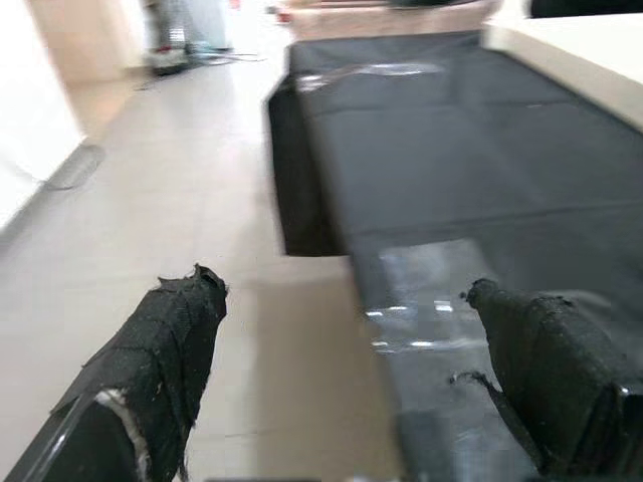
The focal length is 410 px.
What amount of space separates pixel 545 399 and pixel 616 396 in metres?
0.01

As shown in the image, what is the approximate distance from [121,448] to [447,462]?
0.13 metres

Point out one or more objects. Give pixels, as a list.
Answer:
- clear plastic sheet (426, 302)

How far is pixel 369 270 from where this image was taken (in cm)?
23.5

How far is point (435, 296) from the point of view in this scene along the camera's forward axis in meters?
0.21

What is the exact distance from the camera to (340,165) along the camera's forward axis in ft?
1.10

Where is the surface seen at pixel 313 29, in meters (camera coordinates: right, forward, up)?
(-0.022, 0.990, 0.512)

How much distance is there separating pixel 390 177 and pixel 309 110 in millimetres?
179

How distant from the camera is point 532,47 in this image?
532mm

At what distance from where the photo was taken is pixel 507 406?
8.5cm

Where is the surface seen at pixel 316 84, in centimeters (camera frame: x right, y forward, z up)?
(-0.7, 50.0, 19.0)

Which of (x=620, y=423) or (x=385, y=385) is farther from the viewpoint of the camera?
(x=385, y=385)

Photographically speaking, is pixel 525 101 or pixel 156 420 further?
pixel 525 101

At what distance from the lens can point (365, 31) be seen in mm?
1001

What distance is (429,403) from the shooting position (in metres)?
0.17

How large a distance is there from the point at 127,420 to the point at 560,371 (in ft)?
0.23

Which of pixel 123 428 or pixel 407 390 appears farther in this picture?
pixel 407 390

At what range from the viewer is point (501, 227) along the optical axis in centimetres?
25.8
